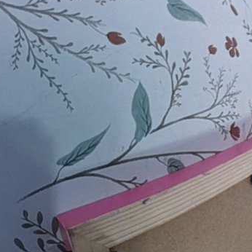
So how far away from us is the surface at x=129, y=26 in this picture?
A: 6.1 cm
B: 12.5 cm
B

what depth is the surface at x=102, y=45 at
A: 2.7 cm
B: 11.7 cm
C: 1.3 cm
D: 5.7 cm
B

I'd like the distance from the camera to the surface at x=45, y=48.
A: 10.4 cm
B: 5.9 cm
A

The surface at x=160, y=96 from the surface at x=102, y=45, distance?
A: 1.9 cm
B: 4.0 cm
B

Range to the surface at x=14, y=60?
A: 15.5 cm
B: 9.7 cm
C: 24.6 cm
B

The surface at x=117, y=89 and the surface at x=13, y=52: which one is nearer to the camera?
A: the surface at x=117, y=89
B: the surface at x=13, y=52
B

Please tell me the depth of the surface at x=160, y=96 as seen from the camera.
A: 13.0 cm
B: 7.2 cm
A

